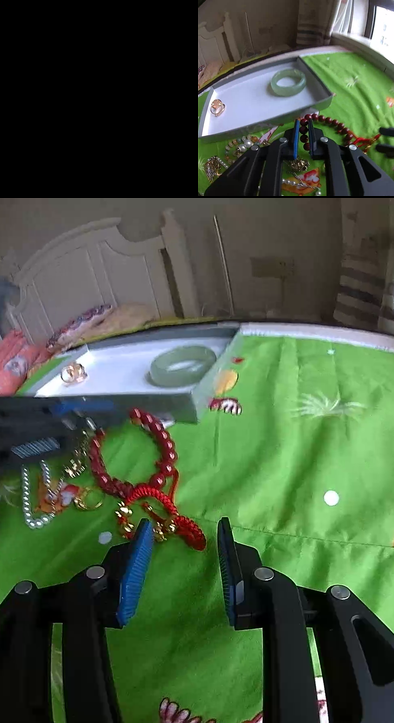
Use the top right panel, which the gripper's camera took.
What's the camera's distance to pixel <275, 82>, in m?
Pixel <275, 82> sits about 0.195 m away.
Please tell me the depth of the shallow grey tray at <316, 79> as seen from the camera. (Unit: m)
The shallow grey tray at <316, 79> sits about 0.182 m away.
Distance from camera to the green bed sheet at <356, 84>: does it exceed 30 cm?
no
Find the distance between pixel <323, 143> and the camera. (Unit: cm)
7.1 cm.
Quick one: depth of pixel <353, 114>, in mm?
Pixel <353, 114> sits about 147 mm away.
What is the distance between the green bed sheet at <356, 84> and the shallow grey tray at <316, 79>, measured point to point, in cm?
I get 11.5 cm.
